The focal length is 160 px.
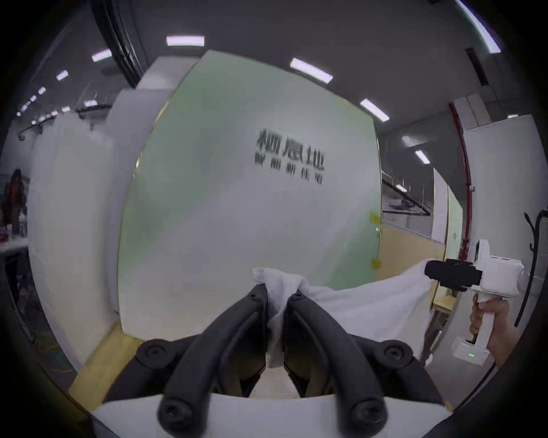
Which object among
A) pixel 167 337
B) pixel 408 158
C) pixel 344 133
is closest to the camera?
pixel 167 337

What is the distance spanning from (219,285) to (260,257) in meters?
0.171

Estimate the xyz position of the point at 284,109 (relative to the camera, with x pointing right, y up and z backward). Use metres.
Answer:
(0.047, 0.504, -0.633)

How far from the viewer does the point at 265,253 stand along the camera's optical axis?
1.823ft

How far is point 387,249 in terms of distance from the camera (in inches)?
31.91

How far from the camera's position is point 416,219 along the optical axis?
5.546 metres

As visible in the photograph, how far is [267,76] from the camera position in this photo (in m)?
0.619

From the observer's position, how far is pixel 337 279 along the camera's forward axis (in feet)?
2.125

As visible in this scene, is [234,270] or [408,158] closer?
[234,270]

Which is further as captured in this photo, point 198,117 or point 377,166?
point 377,166

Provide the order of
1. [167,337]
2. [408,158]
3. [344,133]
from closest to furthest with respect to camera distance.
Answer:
[167,337] < [344,133] < [408,158]

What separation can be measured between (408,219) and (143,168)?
8498mm

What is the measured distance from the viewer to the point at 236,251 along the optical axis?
0.524 metres

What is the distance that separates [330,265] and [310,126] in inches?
25.09

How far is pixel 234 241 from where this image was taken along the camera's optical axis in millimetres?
524

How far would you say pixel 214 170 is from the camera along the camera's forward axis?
1.697ft

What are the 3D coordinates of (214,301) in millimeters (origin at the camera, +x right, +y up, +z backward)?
(-203, -279, -482)

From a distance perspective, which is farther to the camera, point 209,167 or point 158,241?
point 209,167

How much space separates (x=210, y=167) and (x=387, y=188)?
24.168 feet

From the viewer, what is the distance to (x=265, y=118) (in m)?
0.597

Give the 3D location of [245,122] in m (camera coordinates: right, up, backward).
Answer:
(-0.115, 0.389, -0.567)

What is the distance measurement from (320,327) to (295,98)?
88.9cm

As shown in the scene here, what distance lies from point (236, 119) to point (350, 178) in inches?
22.96
